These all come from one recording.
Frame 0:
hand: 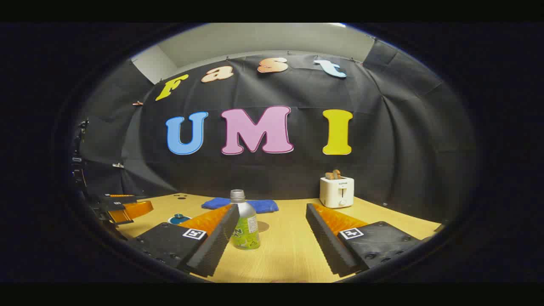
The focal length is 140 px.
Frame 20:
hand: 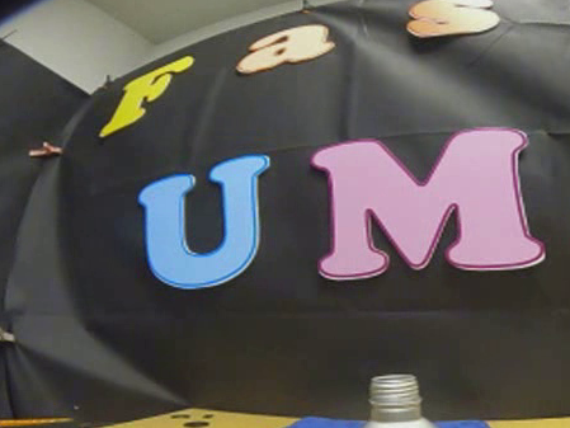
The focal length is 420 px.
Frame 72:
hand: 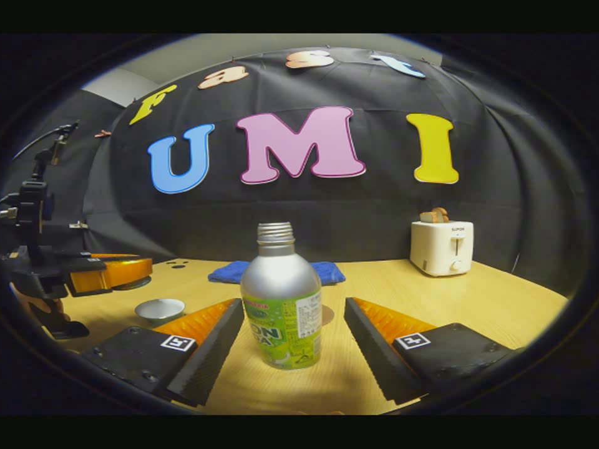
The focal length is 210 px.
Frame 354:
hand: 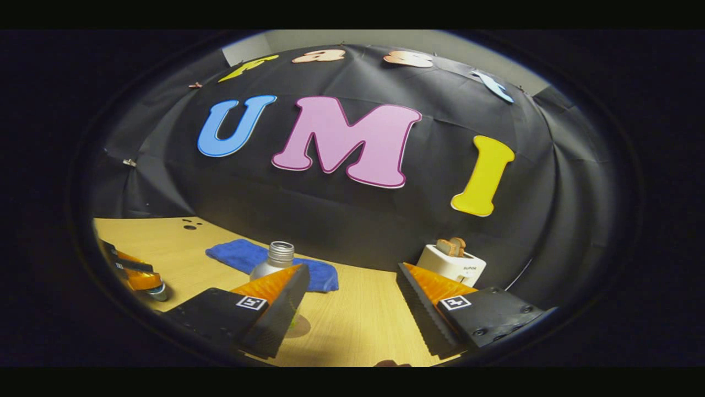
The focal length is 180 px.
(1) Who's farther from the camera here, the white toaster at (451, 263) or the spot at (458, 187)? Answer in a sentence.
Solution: I'd go with the spot at (458, 187).
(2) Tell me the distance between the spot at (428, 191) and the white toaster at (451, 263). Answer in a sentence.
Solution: They're about 24 centimeters apart.
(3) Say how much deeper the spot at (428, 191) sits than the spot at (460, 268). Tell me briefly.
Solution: Around 16 centimeters deeper.
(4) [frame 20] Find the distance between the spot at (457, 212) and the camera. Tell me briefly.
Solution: Maybe 63 centimeters.
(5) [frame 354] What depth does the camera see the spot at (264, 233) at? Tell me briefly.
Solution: Looks like 53 centimeters.
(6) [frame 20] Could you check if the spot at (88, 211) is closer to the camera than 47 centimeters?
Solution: nope
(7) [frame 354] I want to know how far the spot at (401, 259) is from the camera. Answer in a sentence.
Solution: The spot at (401, 259) sits about 53 centimeters away.
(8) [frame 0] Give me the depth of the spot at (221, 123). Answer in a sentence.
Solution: It's 70 centimeters away.
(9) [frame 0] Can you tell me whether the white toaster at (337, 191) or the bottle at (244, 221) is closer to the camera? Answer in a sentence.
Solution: The bottle sits closer.
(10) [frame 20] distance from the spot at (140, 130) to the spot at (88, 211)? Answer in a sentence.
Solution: I get 26 centimeters.
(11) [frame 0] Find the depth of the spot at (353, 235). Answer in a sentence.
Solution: It's about 6 centimeters away.
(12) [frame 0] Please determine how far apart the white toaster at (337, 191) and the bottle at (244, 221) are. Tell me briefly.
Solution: roughly 42 centimeters
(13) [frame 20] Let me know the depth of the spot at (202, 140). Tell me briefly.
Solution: About 88 centimeters.
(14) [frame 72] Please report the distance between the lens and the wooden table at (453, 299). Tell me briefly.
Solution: Looks like 27 centimeters.
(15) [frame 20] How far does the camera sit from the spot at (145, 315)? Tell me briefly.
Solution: Approximately 85 centimeters.
